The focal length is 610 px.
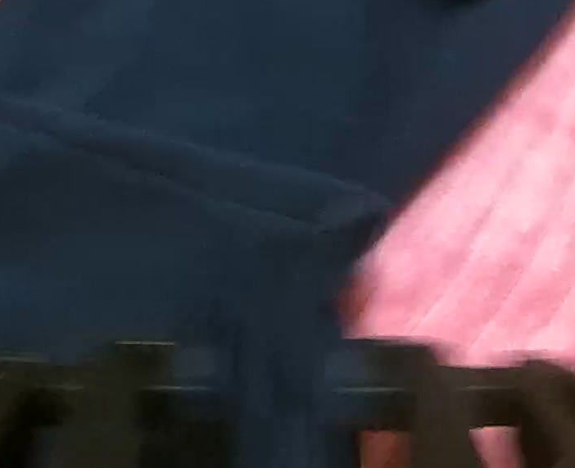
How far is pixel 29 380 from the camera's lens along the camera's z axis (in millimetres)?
90

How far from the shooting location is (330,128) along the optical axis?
0.20 metres

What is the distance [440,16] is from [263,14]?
7.0cm

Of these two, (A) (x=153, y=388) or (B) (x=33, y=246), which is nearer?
(A) (x=153, y=388)

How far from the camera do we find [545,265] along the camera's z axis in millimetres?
193

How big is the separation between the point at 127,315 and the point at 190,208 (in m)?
0.04

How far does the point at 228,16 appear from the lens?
0.22m

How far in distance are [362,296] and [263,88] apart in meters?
0.08

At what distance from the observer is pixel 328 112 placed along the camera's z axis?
207 millimetres

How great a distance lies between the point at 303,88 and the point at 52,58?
0.10 meters

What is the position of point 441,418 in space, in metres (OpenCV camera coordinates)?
(0.021, 0.026, 0.082)

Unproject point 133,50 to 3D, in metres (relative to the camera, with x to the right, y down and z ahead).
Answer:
(-0.057, -0.067, 0.217)

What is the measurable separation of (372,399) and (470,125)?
137 mm

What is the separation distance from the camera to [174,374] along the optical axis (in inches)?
4.00

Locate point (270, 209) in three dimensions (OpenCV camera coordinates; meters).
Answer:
(-0.005, -0.007, 0.175)

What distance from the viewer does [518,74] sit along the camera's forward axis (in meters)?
0.22

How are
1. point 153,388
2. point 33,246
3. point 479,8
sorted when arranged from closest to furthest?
point 153,388 → point 33,246 → point 479,8

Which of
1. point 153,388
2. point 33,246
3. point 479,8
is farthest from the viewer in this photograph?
point 479,8

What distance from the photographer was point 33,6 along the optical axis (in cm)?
22.5

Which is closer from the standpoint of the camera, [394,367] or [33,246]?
[394,367]

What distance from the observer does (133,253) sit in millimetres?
177

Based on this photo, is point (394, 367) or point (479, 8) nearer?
point (394, 367)

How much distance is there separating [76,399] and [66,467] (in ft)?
0.06
